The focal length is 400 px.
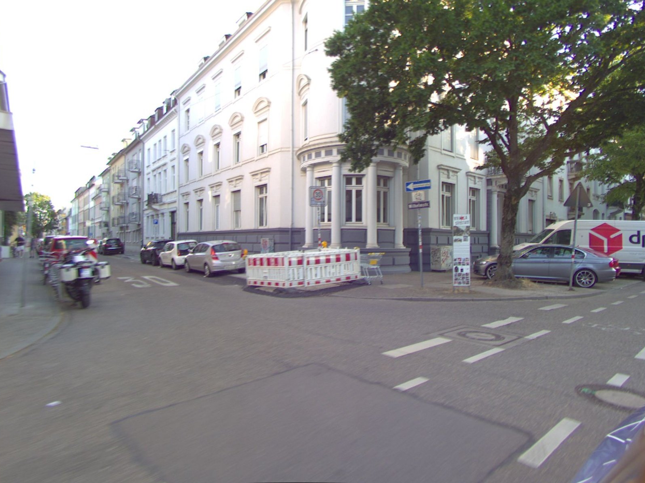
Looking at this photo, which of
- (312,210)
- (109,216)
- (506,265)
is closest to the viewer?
(506,265)

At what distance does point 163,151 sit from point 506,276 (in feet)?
103

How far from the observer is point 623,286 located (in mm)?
14688

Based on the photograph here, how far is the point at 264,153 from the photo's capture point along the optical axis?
20544 millimetres

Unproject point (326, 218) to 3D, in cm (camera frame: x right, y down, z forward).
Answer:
(15, -97, 1741)

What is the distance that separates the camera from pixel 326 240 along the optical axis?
1511 centimetres

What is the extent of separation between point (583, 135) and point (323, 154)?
32.2 feet

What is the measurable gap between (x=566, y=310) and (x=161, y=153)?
34789 millimetres

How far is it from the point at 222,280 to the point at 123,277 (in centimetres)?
426

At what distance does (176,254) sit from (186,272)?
2399 millimetres

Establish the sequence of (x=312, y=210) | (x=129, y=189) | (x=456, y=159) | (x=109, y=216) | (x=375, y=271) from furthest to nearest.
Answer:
1. (x=109, y=216)
2. (x=129, y=189)
3. (x=456, y=159)
4. (x=312, y=210)
5. (x=375, y=271)

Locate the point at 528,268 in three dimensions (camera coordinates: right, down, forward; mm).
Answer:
(7297, 920, 14686)

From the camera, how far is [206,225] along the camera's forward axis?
88.2 ft

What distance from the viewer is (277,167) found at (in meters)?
19.6

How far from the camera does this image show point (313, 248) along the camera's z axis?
14875 millimetres

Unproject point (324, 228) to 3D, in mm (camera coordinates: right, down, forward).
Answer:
(49, -556, 17151)

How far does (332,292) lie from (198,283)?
215 inches

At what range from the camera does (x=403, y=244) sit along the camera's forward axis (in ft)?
56.8

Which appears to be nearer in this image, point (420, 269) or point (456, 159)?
point (420, 269)

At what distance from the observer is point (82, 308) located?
9.03 meters

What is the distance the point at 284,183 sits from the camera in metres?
19.2

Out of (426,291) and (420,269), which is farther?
(420,269)

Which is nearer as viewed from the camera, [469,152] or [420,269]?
[420,269]
